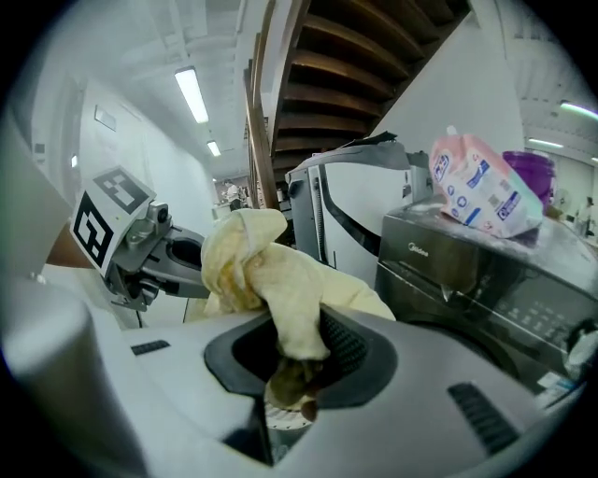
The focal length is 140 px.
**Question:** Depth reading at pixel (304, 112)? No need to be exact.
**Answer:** 42 inches

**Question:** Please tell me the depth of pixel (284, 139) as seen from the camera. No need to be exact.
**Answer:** 50 inches

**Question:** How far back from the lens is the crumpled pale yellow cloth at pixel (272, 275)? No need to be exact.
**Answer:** 4 inches

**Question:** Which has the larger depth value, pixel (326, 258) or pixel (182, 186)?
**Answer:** pixel (182, 186)

